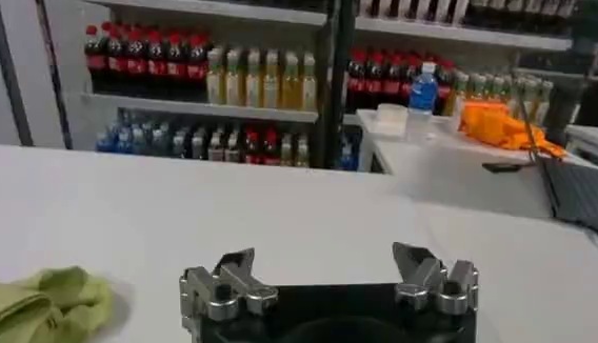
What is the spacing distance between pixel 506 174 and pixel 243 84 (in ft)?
3.190

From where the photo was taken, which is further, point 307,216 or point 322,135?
point 322,135

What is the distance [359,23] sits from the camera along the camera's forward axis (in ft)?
4.214

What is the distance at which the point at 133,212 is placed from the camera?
0.503 m

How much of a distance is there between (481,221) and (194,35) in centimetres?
120.7

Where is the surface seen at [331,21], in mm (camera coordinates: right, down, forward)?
(109, -505, 1182)

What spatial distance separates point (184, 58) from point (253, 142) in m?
0.399

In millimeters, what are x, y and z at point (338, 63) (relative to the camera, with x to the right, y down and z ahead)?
(138, -373, 1212)

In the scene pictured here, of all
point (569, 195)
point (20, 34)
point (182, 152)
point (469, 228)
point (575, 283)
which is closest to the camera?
point (575, 283)

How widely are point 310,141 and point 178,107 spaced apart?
0.553 metres

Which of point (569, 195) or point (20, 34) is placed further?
point (20, 34)

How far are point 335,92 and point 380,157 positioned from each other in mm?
501

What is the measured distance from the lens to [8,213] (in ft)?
1.573

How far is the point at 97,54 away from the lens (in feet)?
4.313

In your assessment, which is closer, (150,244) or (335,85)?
(150,244)

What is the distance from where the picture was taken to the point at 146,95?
1357 millimetres

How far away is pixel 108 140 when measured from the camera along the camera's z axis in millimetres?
1428

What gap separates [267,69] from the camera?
1341mm

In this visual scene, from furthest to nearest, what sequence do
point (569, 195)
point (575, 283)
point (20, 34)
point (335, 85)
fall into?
point (20, 34) → point (335, 85) → point (569, 195) → point (575, 283)

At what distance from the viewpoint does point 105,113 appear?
162.3cm

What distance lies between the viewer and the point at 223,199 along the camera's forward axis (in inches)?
21.97

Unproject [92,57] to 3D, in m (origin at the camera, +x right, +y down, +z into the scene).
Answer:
(-0.755, -0.416, 1.317)

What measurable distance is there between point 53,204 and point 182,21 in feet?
4.123
